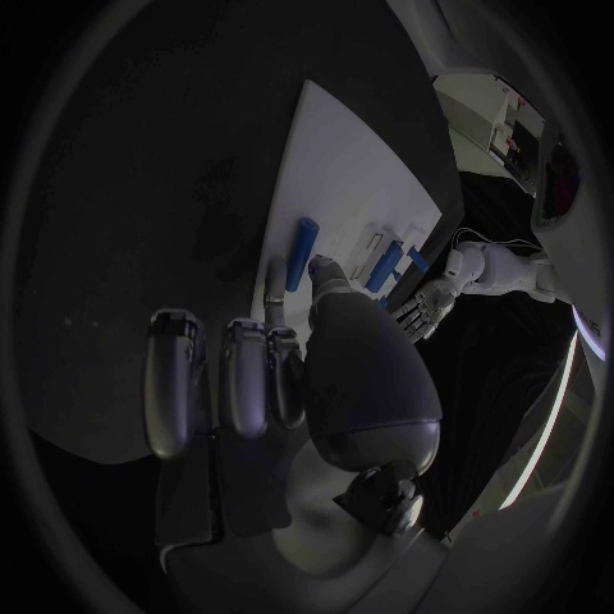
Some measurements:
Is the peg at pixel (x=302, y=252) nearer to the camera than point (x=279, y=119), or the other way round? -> Point (x=279, y=119).
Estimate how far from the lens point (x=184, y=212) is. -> 0.076 m.
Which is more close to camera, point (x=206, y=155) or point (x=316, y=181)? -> Point (x=206, y=155).
